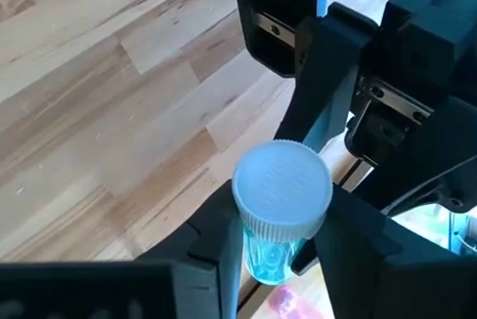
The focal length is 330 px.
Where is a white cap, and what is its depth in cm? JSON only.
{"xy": [280, 178], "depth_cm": 8.9}
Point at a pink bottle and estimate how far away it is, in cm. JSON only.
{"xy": [288, 304], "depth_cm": 27.5}
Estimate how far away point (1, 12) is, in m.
0.229
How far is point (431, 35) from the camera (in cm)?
13.3
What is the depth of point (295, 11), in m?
0.164
